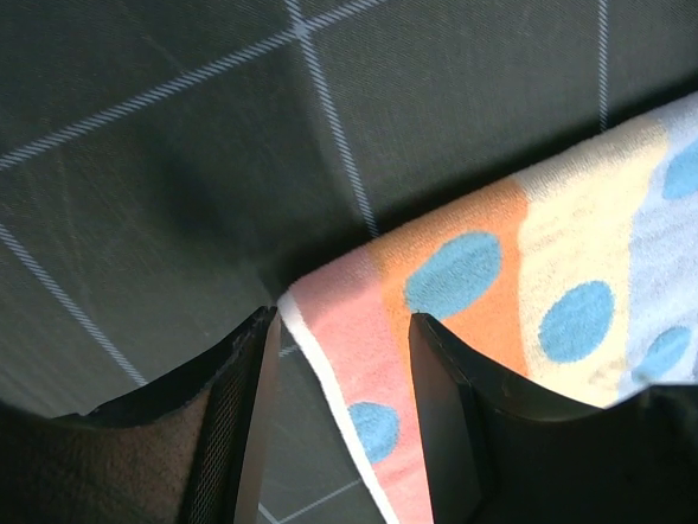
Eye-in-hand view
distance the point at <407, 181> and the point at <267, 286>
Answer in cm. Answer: 6.4 cm
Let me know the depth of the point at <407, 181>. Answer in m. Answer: 0.170 m
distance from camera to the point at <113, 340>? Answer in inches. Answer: 6.5 in
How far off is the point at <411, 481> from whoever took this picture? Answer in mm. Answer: 260 mm
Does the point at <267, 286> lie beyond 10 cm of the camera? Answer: Yes
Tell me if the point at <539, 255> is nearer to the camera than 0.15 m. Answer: No
